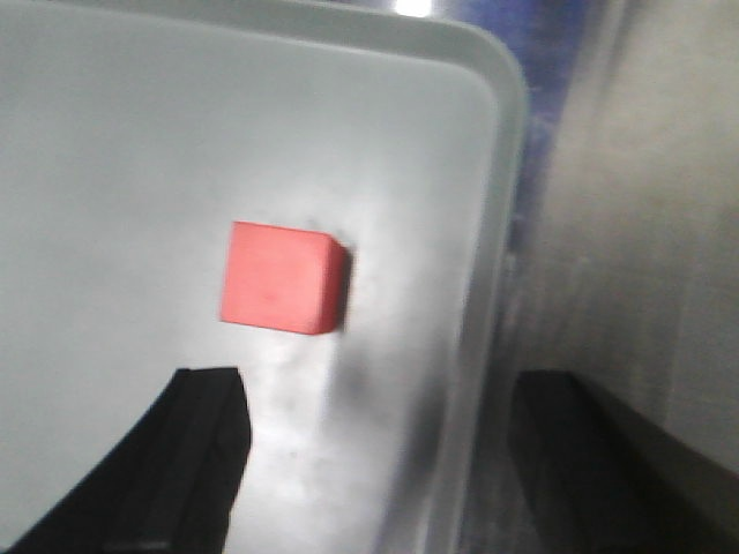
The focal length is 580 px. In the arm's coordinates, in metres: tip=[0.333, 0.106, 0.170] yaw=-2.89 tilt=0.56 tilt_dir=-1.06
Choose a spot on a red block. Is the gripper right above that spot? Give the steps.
Red block: pixel (283, 271)
Going straight down, the gripper lands at: (409, 381)
Gap right in the image ≈ -0.041 m
Gap up in the image ≈ 0.038 m
Image right, in the arm's axes = (cos(yaw), sin(yaw)) = (cos(-2.89), sin(-2.89)) = (-0.969, -0.249)
Image up, in the arm's axes = (-sin(yaw), cos(yaw)) = (0.249, -0.969)
Move = gap right · image right + gap up · image up = -0.041 · (-0.969, -0.249) + 0.038 · (0.249, -0.969) = (0.049, -0.027) m
Target = tip + move = (0.333, 0.106) + (0.049, -0.027) = (0.382, 0.079) m
Length of the move = √(0.049² + (-0.027)²) = 0.056 m
Lined up (within 0.02 m)? 0.056 ≥ 0.02, so no
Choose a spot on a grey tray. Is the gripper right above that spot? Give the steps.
Grey tray: pixel (173, 121)
Going straight down, the gripper lands at: (409, 381)
Gap right in the image ≈ -0.102 m
Gap up in the image ≈ 0.109 m
Image right, in the arm's axes = (cos(yaw), sin(yaw)) = (cos(-2.89), sin(-2.89)) = (-0.969, -0.249)
Image up, in the arm's axes = (-sin(yaw), cos(yaw)) = (0.249, -0.969)
Move = gap right · image right + gap up · image up = -0.102 · (-0.969, -0.249) + 0.109 · (0.249, -0.969) = (0.126, -0.080) m
Target = tip + move = (0.333, 0.106) + (0.126, -0.080) = (0.459, 0.026) m
Length of the move = √(0.126² + (-0.080)²) = 0.149 m
Lined up (within 0.02 m)? 0.149 ≥ 0.02, so no
